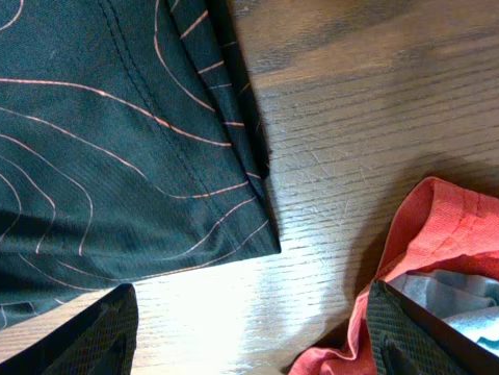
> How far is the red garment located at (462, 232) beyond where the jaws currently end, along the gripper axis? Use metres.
0.043
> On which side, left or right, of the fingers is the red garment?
right
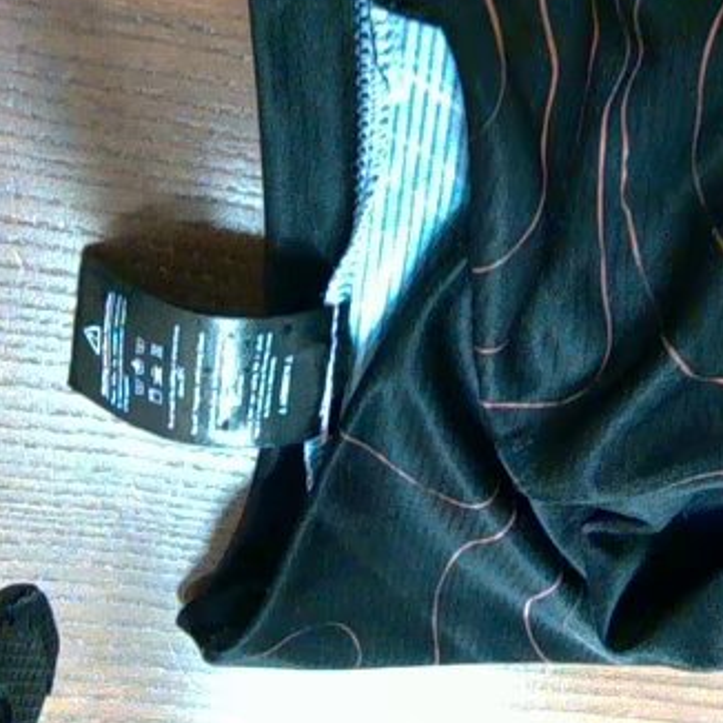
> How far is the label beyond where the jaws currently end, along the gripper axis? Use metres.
0.043
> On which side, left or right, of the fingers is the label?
left
